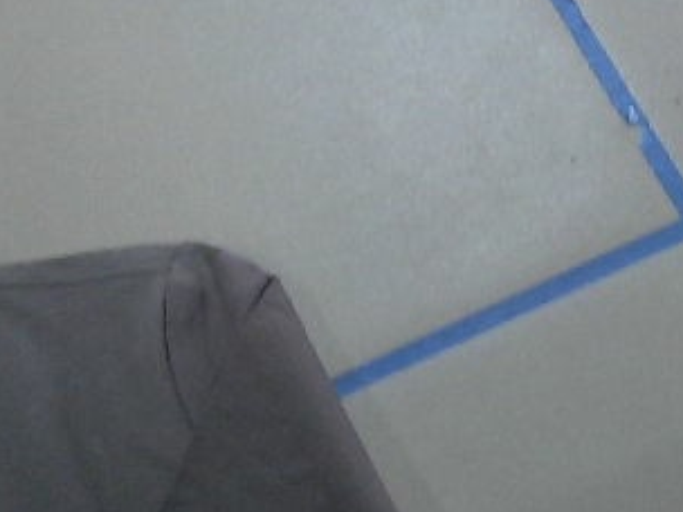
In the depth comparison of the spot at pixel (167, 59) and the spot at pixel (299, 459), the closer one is the spot at pixel (299, 459).
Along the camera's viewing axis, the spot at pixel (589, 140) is 18 inches out.
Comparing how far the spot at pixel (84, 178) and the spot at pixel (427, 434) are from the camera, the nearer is the spot at pixel (427, 434).
